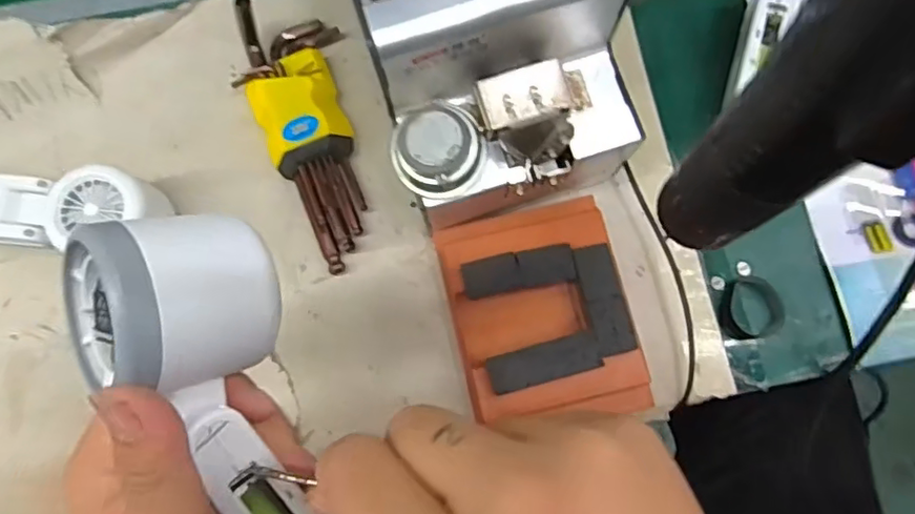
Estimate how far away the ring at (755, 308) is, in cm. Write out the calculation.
Edges: (717, 310), (784, 310)
Actual size ≈ 4.1 cm
Size in the image = 784 - 717 = 67 px
Focal length ≈ 630 px
Depth = focal length · actual size / size in the image = 630 · 4.1 / 67 = 38.6 cm
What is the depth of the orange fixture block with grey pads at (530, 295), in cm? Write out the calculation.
Edges: (579, 196), (631, 414)
Actual size ≈ 13.0 cm
Size in the image = √((631 - 579)² + (414 - 196)²) = 224 px
Depth = focal length · actual size / size in the image = 630 · 13.0 / 224 = 36.6 cm
